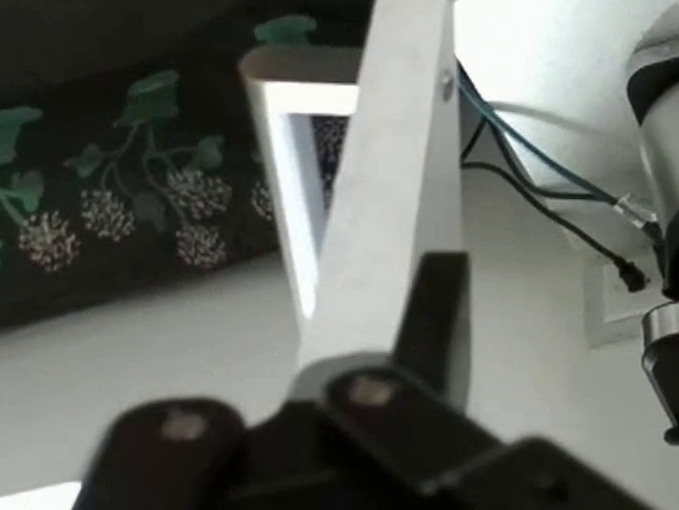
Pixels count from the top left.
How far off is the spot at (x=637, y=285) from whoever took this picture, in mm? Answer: approx. 1098mm
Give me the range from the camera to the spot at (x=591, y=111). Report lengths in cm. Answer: approx. 96.0cm
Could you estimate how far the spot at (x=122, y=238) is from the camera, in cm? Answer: approx. 145.1cm
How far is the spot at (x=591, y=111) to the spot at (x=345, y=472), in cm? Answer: approx. 89.3cm
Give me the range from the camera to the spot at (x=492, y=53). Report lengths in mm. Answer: approx. 927mm
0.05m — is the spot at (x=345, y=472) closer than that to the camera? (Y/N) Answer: N
